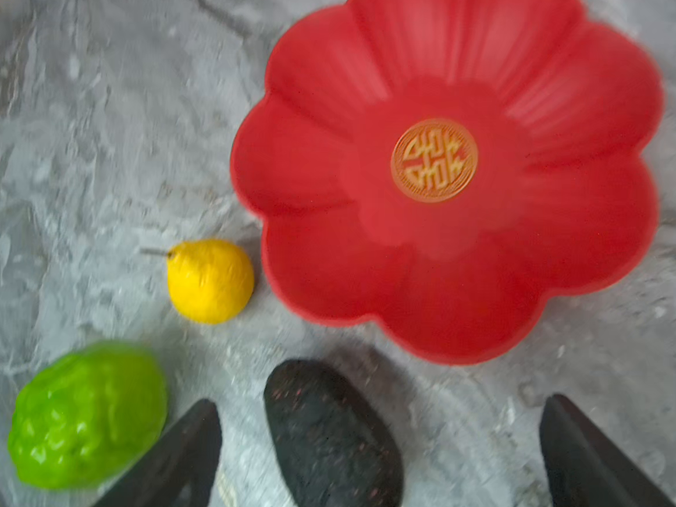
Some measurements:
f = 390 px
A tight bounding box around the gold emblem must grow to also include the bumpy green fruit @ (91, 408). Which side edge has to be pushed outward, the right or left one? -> Left
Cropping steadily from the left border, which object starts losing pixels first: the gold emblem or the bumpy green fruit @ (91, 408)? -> The bumpy green fruit
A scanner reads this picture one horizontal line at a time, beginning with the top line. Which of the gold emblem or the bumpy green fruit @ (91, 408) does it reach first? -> The gold emblem
